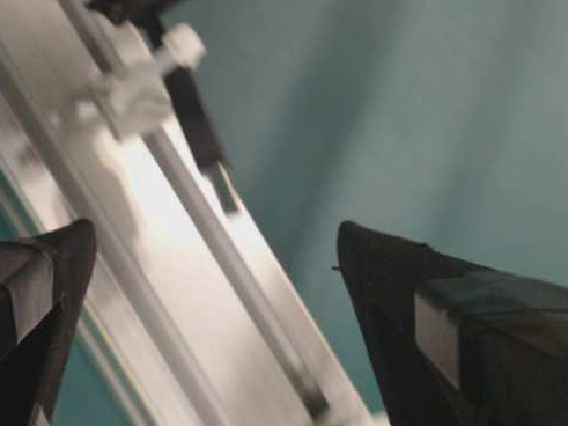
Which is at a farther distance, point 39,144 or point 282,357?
point 282,357

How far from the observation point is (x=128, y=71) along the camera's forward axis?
211 millimetres

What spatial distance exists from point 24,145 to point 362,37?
0.157 metres

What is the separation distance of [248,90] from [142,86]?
3.12 inches

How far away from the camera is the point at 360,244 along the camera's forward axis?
14.7 cm

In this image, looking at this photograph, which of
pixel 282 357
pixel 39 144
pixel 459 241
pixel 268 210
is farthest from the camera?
pixel 459 241

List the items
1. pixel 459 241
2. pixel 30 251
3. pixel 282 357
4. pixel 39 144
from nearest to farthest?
pixel 30 251 < pixel 39 144 < pixel 282 357 < pixel 459 241

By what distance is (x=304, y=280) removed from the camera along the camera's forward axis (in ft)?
0.877

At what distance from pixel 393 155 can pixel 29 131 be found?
151 mm

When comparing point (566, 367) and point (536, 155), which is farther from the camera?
point (536, 155)

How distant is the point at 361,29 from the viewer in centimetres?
30.6

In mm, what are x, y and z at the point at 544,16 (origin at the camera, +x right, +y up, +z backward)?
(126, 95, -363)

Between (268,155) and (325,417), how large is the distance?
9.7cm

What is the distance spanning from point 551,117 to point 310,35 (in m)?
0.130

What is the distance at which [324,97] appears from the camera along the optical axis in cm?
28.9

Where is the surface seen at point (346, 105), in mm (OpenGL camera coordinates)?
(25, 42, -294)

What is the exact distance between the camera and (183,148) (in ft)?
0.740

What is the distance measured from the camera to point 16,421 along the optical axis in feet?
0.395

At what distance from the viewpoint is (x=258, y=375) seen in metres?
0.221

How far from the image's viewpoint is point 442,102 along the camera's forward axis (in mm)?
319

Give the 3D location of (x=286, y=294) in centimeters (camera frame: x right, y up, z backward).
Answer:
(0.1, -2.5, -23.0)

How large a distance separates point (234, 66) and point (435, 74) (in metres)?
0.097

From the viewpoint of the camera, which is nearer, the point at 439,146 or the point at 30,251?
the point at 30,251
